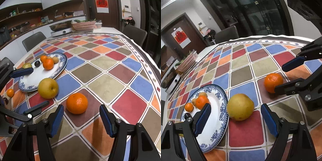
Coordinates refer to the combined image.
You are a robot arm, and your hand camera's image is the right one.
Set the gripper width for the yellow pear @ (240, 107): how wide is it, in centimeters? Roughly 4.8 centimetres.
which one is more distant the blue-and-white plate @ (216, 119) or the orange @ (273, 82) The blue-and-white plate.
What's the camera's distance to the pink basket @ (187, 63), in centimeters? Roughly 56.0 centimetres.
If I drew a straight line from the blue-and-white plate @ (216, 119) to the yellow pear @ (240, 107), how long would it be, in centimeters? Roughly 8.2 centimetres.
